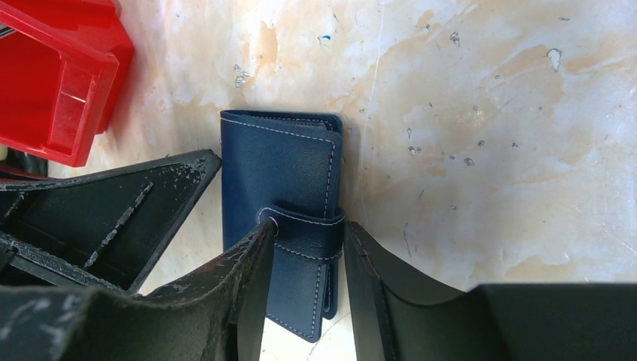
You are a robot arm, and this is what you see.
**Question:** The card holder at (274, 161) — depth? Roughly is fine.
**Answer:** around 15 centimetres

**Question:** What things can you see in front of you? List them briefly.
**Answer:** Dark blue wallet, red container, black open-framed object

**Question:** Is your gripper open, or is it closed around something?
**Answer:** Closed around something

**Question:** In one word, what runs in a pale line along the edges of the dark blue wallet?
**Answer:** Stitching

